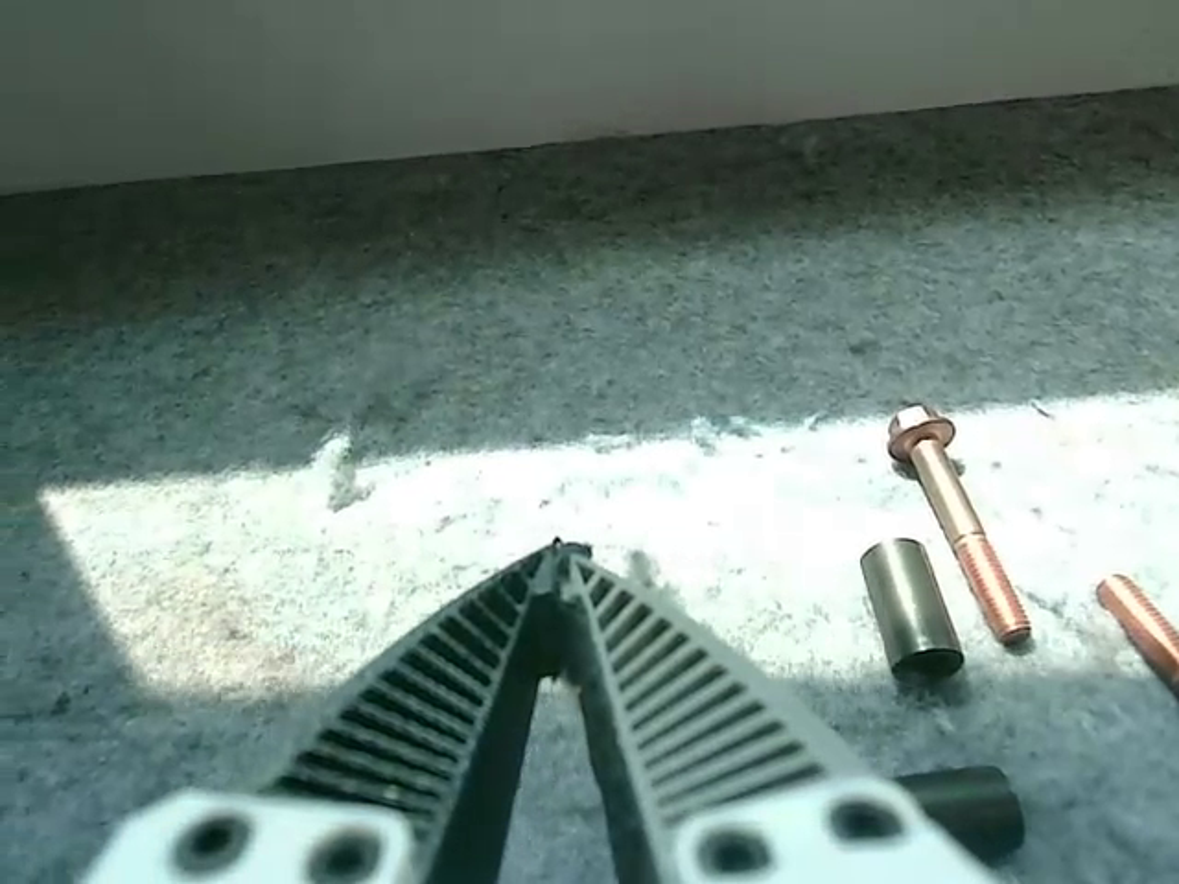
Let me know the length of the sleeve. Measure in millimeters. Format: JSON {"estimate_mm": 36}
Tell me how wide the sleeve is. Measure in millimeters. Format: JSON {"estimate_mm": 17}
